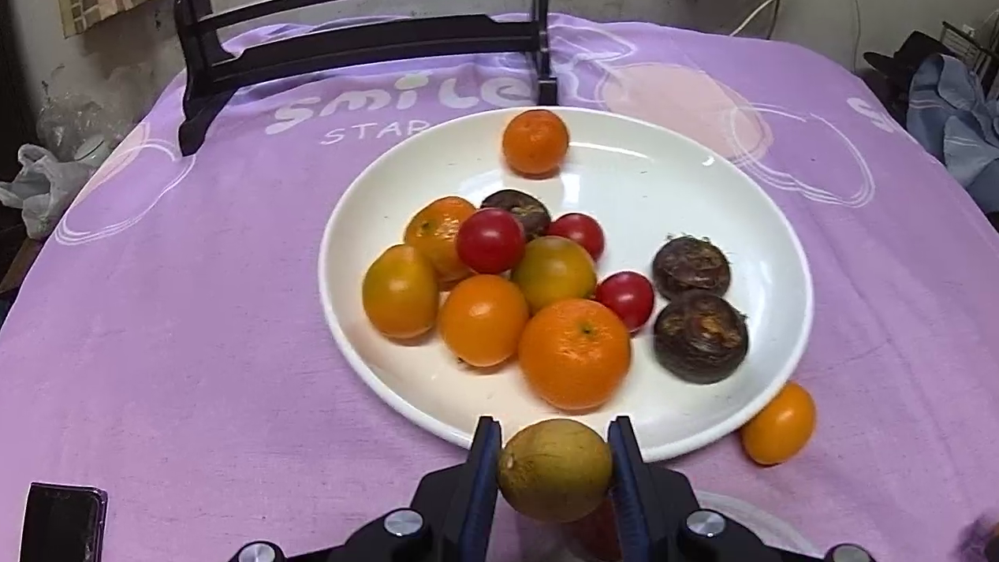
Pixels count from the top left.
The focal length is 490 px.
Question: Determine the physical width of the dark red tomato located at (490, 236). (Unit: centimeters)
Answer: Something like 3.0 cm.

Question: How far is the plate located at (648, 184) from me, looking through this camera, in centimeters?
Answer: Estimated at 31.4 cm.

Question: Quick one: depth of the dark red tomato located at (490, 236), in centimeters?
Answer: Somewhere near 20.3 cm.

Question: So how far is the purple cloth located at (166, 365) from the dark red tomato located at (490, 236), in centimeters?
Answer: My estimate is 19.4 cm.

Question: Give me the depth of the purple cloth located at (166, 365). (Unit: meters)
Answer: Approximately 0.203 m.

